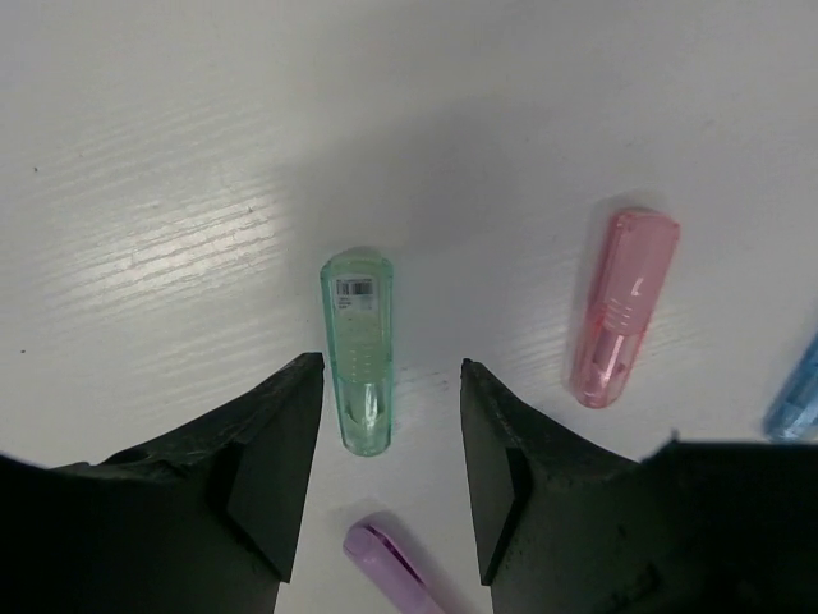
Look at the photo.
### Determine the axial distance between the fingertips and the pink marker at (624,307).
4.9 cm.

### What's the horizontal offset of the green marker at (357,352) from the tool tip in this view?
1.4 cm left.

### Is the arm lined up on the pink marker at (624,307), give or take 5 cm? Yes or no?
No.

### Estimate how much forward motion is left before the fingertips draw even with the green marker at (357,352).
2.7 cm.

